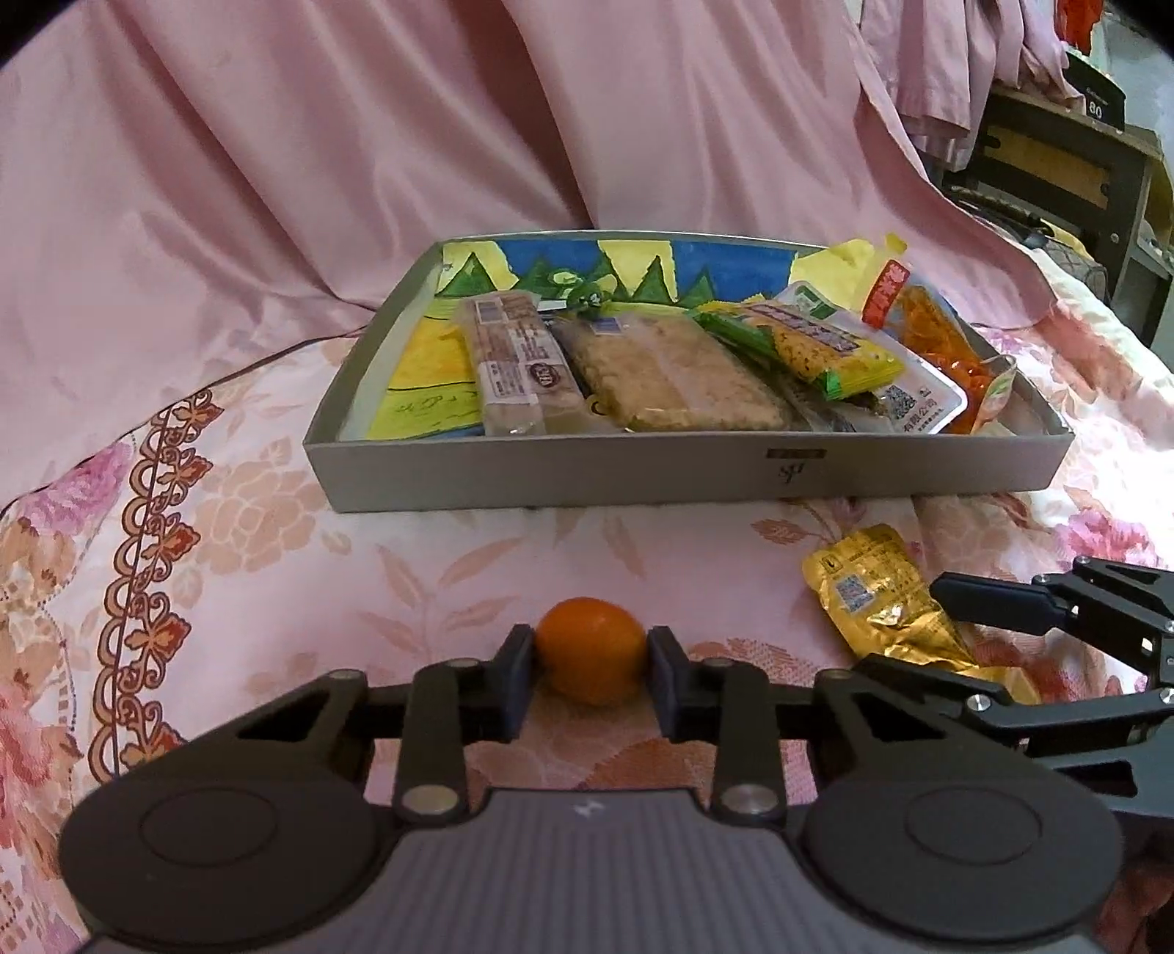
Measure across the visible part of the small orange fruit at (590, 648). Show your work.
True size: about 2.8 cm
Opposite edges: (587, 705), (594, 597)
Size in the image = sqrt((594 - 587)^2 + (705 - 597)^2) = 108 px
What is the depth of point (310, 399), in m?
0.26
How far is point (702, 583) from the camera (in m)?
0.18
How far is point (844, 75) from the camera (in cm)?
33.4
